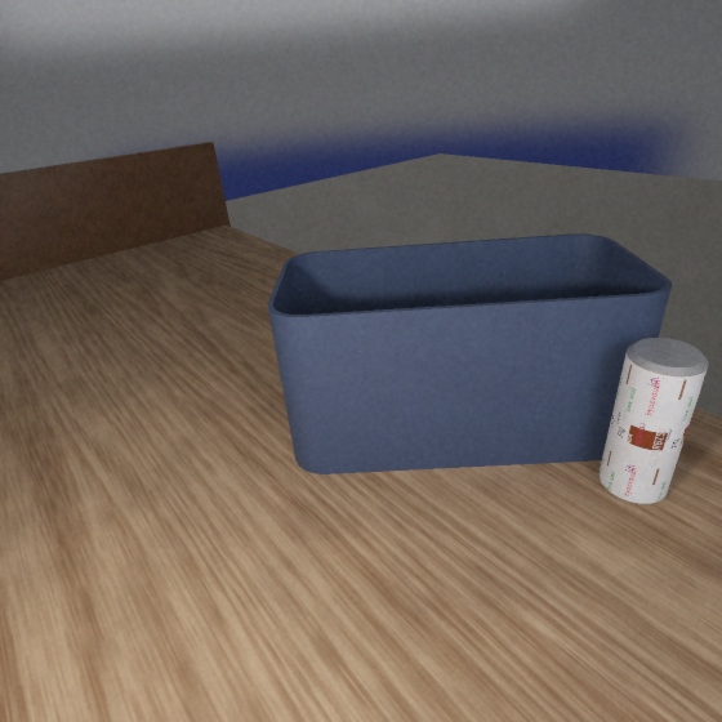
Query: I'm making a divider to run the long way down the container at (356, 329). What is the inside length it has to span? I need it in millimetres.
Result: 321 millimeters.
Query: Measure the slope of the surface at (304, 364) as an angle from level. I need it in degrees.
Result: 90 deg.
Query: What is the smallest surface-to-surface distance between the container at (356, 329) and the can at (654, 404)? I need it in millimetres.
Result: 6 millimeters.
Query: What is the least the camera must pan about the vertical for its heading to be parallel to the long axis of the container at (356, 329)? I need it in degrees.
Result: 87 deg.
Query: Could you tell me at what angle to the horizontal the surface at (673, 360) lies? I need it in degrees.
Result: 0 deg.
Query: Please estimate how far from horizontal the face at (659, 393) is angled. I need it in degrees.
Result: 90 deg.
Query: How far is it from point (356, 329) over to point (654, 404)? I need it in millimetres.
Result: 228 millimeters.
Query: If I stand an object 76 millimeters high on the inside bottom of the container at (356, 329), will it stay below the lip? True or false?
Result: True.
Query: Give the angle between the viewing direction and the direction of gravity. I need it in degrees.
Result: 60 deg.
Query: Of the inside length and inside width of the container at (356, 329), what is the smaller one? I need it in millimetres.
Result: 153 millimeters.
